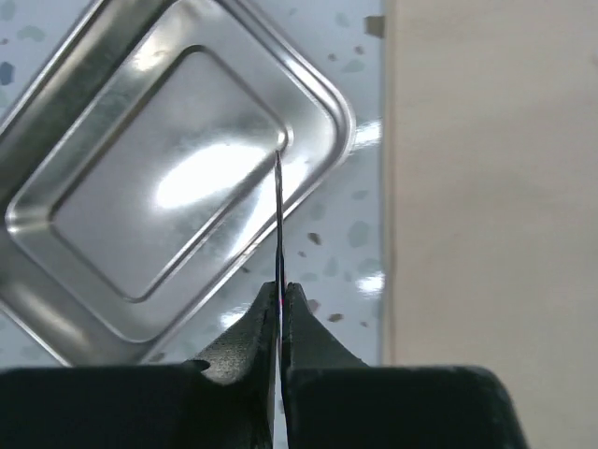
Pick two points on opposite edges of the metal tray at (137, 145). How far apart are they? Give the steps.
Physical size ≈ 24.4 cm
Edges: (5, 307), (270, 25)
Apparent size = √((270 - 5)² + (307 - 25)²) = 387 px
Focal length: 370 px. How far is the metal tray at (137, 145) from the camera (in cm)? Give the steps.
Depth = focal length × physical size / apparent size = 370 × 24.4 / 387 = 23.3 cm
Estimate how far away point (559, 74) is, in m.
0.221
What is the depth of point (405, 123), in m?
0.231
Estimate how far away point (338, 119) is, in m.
0.237
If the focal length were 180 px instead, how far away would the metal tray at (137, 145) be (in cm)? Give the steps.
Depth = focal length × physical size / apparent size = 180 × 24.4 / 387 = 11.3 cm
